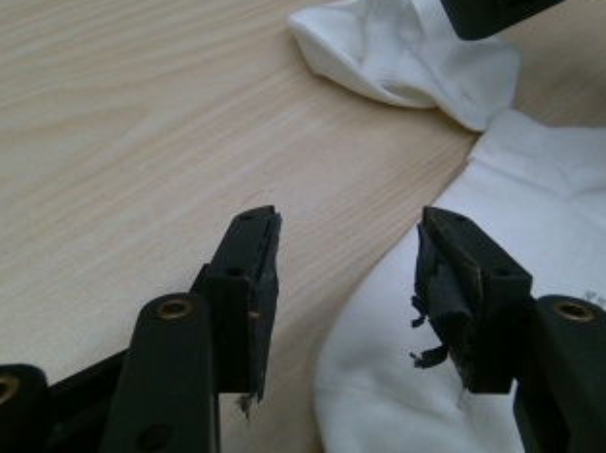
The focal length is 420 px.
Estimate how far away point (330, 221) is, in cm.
14.8
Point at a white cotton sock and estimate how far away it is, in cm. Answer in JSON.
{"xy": [378, 41], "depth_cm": 18.7}
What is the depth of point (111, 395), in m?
0.07
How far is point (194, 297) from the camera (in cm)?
7.2
